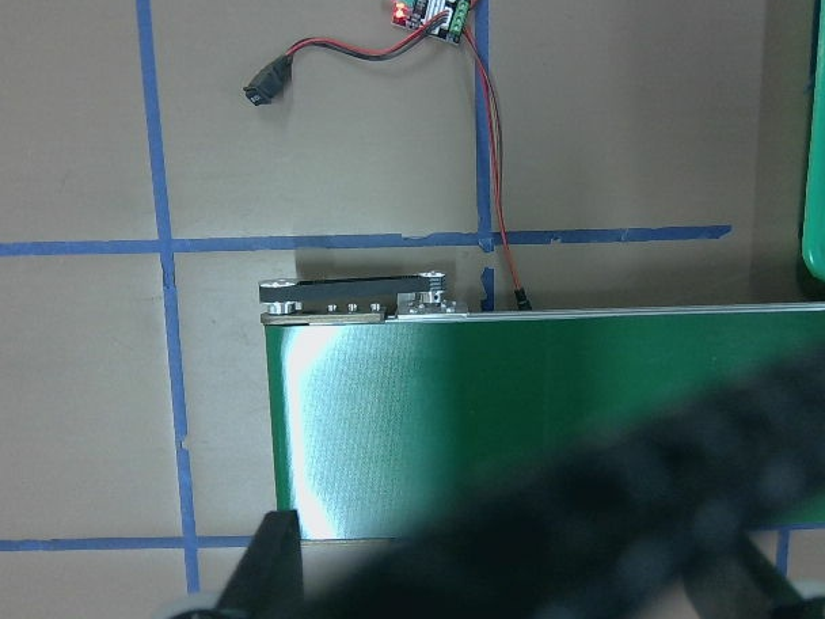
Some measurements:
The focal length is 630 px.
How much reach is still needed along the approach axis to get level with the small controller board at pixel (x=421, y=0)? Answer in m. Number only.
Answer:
0.310
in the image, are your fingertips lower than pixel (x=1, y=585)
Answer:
no
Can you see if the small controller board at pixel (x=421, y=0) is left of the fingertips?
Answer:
yes
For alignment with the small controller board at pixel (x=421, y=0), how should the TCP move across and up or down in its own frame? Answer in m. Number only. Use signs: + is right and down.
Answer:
(-0.026, -0.231)
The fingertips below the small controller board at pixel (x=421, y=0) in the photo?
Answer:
yes
